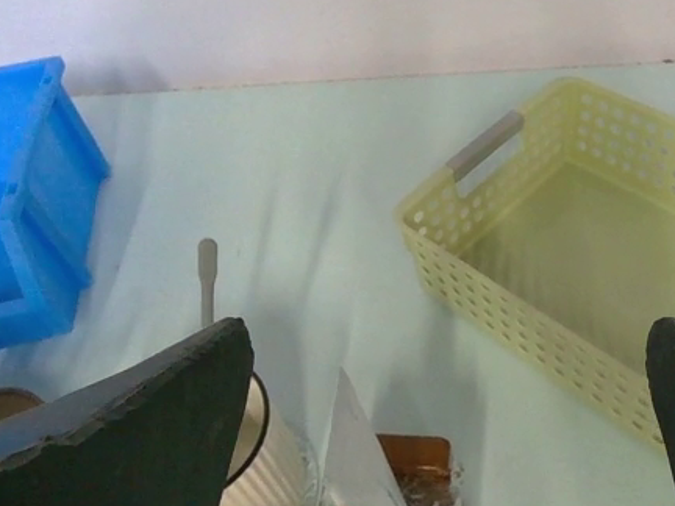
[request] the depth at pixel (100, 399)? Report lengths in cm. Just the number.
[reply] 10.3
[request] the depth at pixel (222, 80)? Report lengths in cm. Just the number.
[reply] 77.8
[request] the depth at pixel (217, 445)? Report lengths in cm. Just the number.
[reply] 13.4
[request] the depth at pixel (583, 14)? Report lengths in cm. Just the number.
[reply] 64.7
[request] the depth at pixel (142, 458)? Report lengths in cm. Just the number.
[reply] 10.4
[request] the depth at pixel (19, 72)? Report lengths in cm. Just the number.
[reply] 62.7
